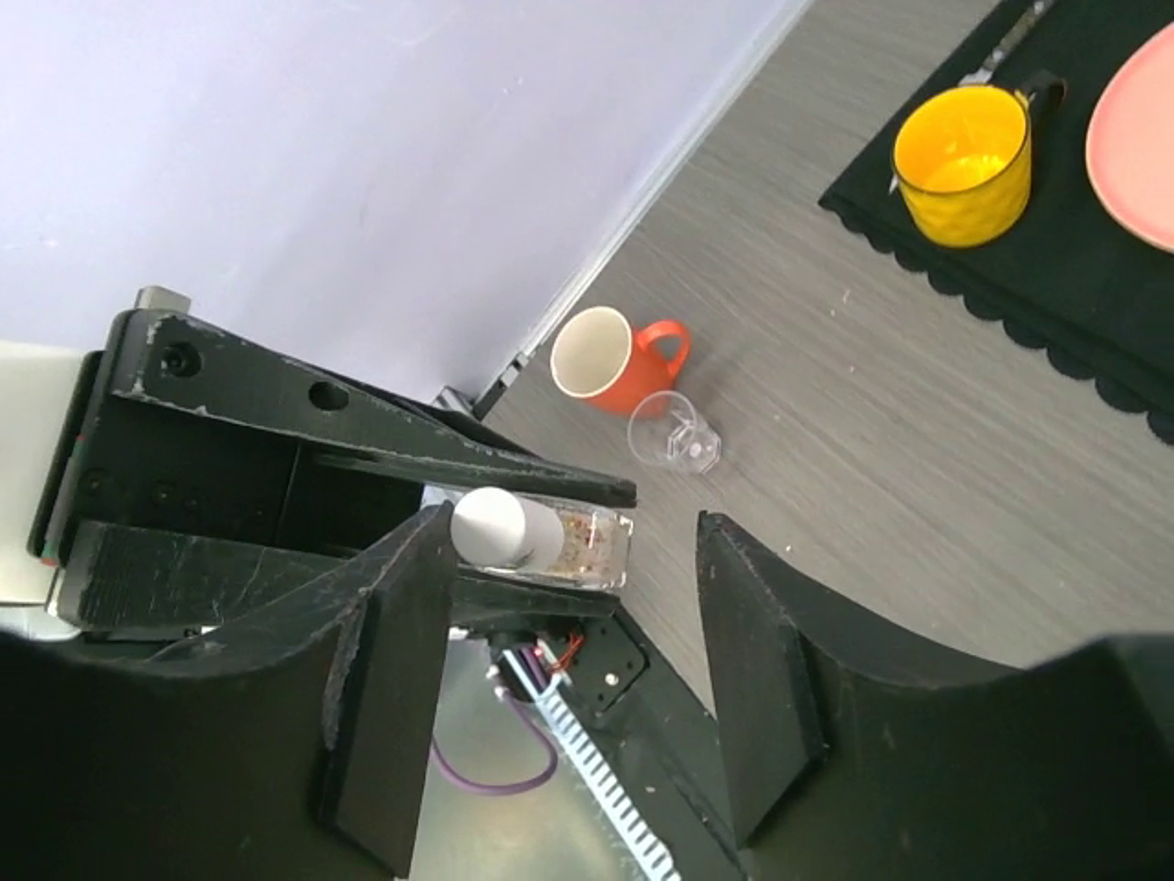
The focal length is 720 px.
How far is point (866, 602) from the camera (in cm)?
53.7
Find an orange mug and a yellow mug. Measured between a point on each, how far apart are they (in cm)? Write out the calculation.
Orange mug: pixel (609, 366), depth ≈ 65.0 cm
Yellow mug: pixel (963, 145), depth ≈ 54.8 cm
Offset in the image plane ≈ 31.4 cm
Depth offset = 65.0 - 54.8 = 10.2 cm
Total distance = sqrt(offset in the image plane^2 + depth offset^2) = sqrt(31.4^2 + 10.2^2) = 33.0 cm
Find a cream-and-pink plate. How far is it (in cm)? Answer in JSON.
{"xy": [1130, 129], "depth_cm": 51.1}
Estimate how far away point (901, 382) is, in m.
0.56
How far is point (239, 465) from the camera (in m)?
0.18
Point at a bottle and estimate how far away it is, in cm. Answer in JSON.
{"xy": [560, 542], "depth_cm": 16.0}
